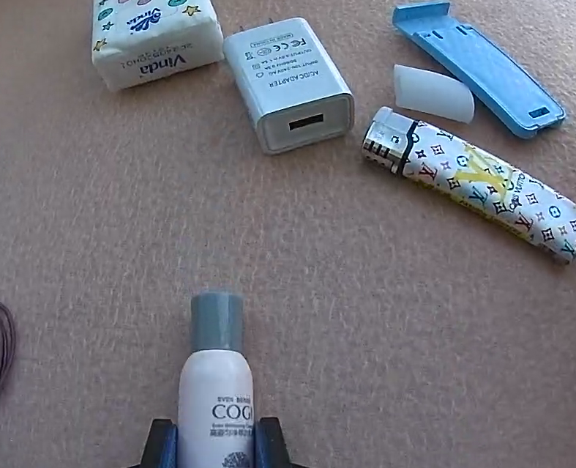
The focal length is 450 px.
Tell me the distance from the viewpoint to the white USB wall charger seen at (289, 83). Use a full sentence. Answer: From where the picture was taken, the white USB wall charger seen at (289, 83) is about 5.8 inches away.
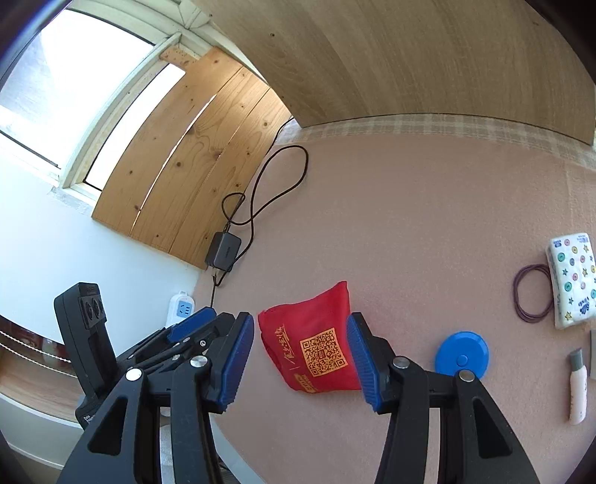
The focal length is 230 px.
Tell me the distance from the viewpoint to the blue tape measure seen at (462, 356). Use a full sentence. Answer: From where the picture was taken, the blue tape measure seen at (462, 356) is about 5.5 inches away.
